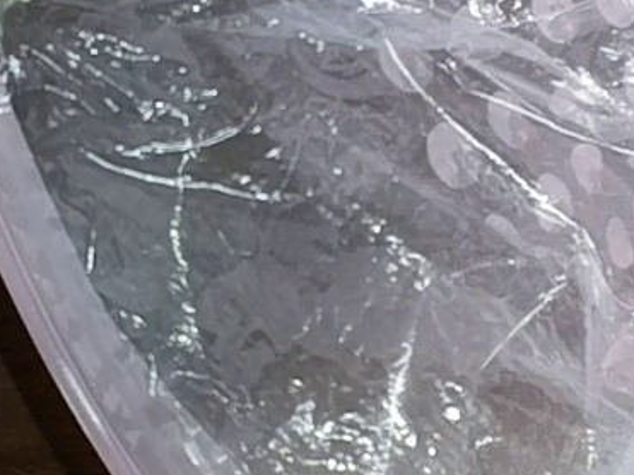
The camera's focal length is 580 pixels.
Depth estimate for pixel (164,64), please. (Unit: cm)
approximately 15.3 centimetres
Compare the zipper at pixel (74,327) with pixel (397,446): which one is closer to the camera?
the zipper at pixel (74,327)
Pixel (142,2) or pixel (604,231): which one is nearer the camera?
pixel (142,2)
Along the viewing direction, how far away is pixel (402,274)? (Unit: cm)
approximately 19.3 centimetres
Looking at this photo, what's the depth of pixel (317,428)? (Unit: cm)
approximately 16.8 centimetres
